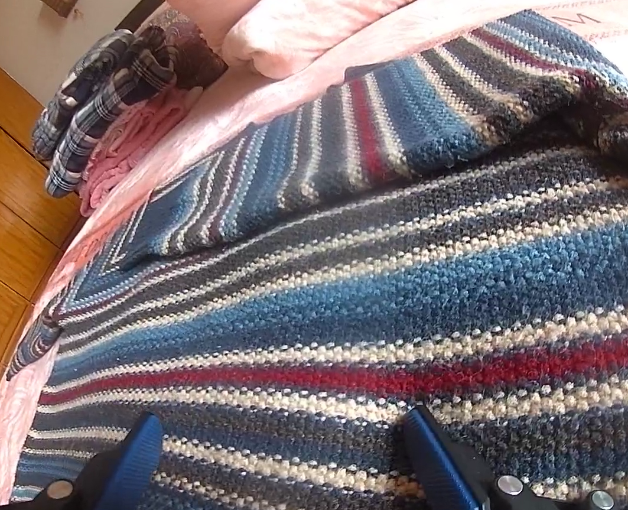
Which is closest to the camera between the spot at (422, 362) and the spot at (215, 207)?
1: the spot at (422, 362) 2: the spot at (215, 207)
1
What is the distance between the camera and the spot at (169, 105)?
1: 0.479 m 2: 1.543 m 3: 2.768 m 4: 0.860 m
4
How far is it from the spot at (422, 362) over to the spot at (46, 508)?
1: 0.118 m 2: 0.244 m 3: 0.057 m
1
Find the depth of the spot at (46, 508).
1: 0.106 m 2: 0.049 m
2
